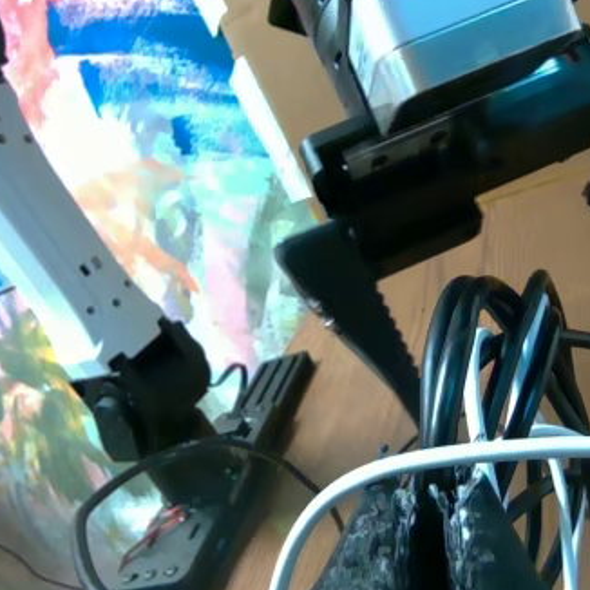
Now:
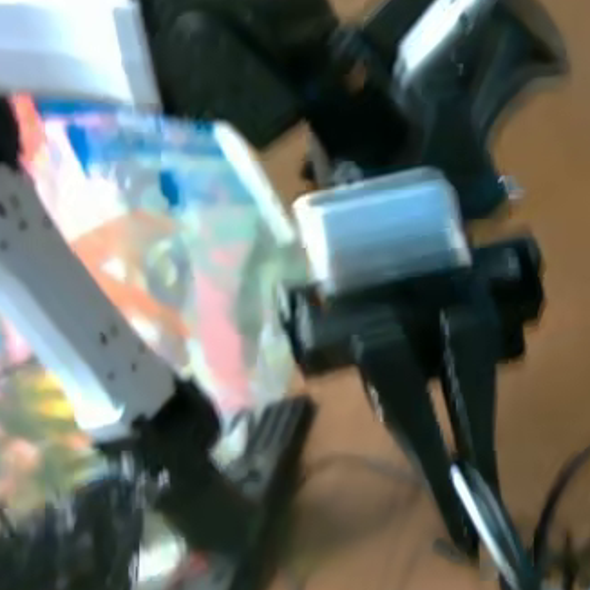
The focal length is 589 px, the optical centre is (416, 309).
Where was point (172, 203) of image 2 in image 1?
[184, 152]
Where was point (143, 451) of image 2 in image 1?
[122, 393]
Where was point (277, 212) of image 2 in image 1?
[291, 166]
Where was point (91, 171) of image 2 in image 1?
[103, 111]
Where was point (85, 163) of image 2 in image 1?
[98, 103]
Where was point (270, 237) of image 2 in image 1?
[282, 193]
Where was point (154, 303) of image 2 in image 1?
[162, 254]
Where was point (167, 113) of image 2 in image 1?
moved
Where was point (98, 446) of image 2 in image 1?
[73, 383]
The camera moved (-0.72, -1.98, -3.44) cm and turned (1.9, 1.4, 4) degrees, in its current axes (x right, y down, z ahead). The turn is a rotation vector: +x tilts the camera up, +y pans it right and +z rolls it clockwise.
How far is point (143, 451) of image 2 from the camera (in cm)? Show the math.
In image 1: (122, 393)
Lens distortion: small
Without the rotation = (122, 393) rotated by (-1.9, -1.4, -4) degrees = (109, 435)
Parallax in x = 109 − 143 = -34 px
Pixels from centre = 109 − 416 = -307 px
Depth = (focal length × move right − pixels from centre × move ahead) ÷ parallax = (589 × (-0.72) − (-307) × (-3.44)) ÷ (-34) = (-424.08 − 1056.08) ÷ (-34) = -1480.16 ÷ (-34) = 43.5 cm
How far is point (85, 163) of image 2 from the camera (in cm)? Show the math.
In image 1: (98, 103)
Lens distortion: small
Without the rotation = (98, 103) rotated by (-1.9, -1.4, -4) degrees = (70, 145)
Parallax in y = 145 − 163 = -18 px
Pixels from centre = 145 − 309 = -164 px
Depth = (focal length × move down − pixels from centre × move ahead) ÷ parallax = (589 × (-1.98) − (-164) × (-3.44)) ÷ (-18) = (-1166.22 − 564.16) ÷ (-18) = -1730.38 ÷ (-18) = 96.1 cm
